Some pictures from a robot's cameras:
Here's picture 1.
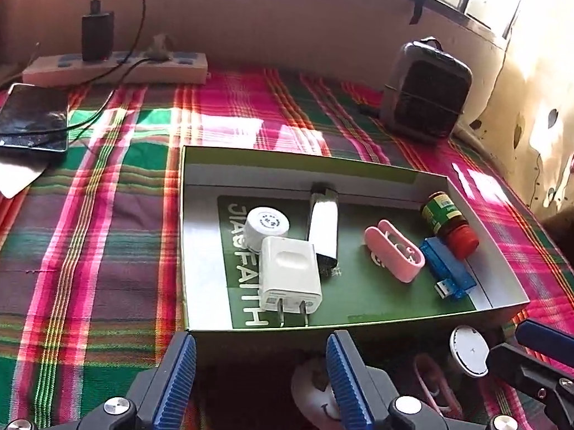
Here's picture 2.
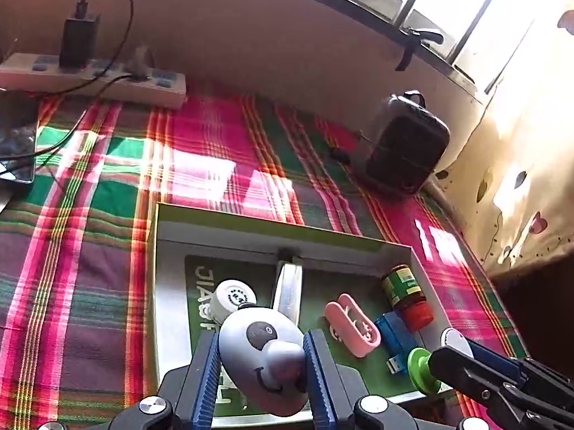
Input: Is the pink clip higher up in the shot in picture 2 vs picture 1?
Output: No.
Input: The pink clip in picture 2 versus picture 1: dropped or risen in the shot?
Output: Dropped.
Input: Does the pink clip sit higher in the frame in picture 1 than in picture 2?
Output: Yes.
